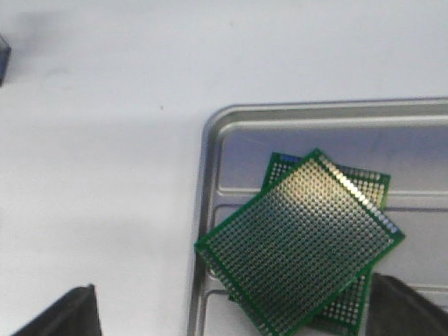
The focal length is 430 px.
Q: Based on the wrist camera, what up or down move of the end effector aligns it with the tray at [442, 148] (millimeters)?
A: 16 millimetres up
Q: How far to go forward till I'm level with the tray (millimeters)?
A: 118 millimetres
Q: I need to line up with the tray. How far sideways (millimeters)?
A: 106 millimetres right
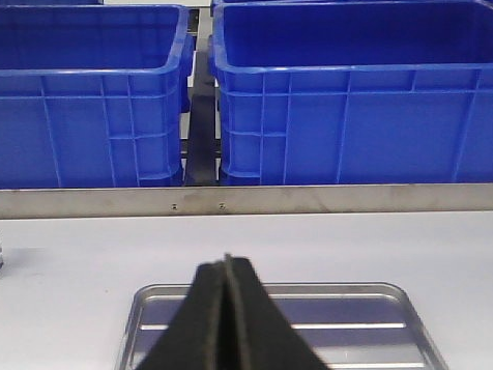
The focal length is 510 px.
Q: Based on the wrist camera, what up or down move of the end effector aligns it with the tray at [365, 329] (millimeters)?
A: 206 millimetres down
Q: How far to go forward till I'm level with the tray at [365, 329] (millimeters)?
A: 247 millimetres
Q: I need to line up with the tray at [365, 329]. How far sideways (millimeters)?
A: 117 millimetres right
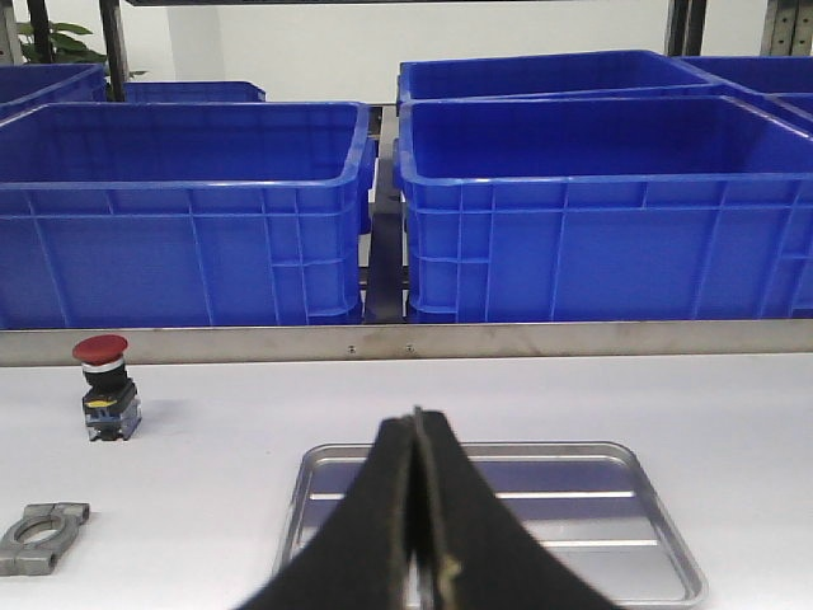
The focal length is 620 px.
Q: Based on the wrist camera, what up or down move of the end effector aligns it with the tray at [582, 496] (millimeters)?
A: 207 millimetres down
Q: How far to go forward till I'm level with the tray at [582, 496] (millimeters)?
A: 251 millimetres
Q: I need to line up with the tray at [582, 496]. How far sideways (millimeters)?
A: 116 millimetres right
